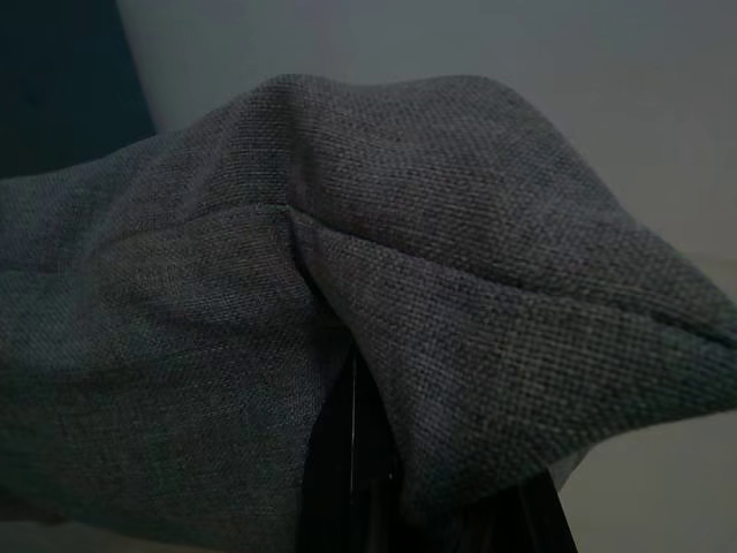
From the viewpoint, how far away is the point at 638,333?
0.181 ft

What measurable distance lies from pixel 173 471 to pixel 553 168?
9.3 centimetres

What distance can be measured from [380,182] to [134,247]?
60 millimetres

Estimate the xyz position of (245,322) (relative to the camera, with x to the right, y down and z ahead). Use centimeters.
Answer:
(-2.4, 1.0, 9.4)

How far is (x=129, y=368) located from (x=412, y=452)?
0.210ft

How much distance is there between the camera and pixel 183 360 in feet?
0.314

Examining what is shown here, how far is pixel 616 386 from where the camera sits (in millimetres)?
55

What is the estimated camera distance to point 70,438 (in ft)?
0.339

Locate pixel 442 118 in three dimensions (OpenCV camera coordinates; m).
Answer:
(0.013, -0.026, 0.077)

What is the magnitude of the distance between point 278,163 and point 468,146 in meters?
0.041

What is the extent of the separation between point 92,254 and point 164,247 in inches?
0.85

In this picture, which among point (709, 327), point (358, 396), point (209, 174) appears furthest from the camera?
point (209, 174)

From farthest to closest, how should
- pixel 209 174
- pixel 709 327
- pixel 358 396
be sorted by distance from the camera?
pixel 209 174 → pixel 358 396 → pixel 709 327

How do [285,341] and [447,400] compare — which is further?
[285,341]

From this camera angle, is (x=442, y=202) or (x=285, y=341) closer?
(x=442, y=202)

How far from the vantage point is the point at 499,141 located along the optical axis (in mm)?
71

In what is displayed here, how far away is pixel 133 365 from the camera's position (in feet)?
0.317

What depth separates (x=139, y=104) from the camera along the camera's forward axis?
0.840 metres

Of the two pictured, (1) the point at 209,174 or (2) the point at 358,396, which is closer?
(2) the point at 358,396

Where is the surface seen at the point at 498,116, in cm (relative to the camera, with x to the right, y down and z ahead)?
(2.2, -2.6, 7.7)

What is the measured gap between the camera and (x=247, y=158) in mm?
97

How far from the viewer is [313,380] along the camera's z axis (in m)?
0.097
